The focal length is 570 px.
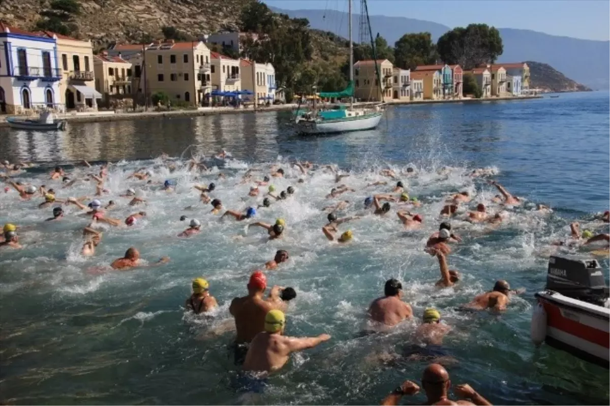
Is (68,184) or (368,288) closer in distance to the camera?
(368,288)

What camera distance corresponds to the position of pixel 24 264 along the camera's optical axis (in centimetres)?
1342

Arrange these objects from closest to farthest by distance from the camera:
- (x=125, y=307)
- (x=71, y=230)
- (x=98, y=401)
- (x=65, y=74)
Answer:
(x=98, y=401) < (x=125, y=307) < (x=71, y=230) < (x=65, y=74)

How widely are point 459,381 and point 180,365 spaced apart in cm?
403

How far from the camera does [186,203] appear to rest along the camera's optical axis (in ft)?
66.0

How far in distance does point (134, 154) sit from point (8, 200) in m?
15.6

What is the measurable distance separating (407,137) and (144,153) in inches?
869

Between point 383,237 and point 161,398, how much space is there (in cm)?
865

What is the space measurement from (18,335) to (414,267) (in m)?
7.91

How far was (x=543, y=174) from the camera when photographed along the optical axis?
27094 mm

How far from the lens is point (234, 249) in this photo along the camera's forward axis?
1441cm

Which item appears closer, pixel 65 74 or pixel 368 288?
pixel 368 288

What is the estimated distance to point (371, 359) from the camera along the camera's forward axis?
27.4ft

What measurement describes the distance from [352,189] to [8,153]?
25.4m

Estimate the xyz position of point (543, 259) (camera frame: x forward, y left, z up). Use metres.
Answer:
(12.95, -5.42, -1.28)

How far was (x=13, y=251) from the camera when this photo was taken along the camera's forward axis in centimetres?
1442

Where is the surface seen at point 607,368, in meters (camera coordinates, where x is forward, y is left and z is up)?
(7.30, -3.87, -2.12)

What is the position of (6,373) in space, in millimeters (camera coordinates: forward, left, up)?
(8273, 4322, -2469)

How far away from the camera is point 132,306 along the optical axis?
10.8 m

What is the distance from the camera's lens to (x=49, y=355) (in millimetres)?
8898

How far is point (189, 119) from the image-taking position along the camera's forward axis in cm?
6912

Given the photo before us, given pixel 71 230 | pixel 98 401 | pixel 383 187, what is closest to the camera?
pixel 98 401

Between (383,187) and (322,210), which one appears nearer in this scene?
(322,210)
